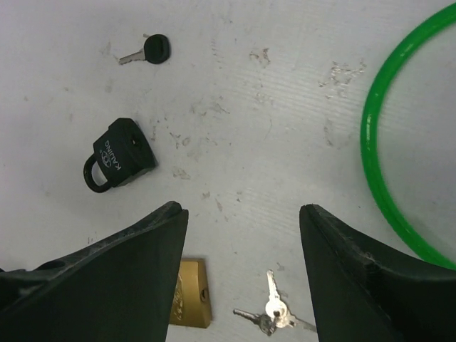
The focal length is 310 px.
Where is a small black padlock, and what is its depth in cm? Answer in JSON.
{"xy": [122, 157], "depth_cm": 29.6}
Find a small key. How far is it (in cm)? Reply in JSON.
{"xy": [154, 53], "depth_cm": 29.9}
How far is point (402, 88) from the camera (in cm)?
22.8
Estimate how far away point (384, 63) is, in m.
0.22
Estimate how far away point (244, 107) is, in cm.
27.5
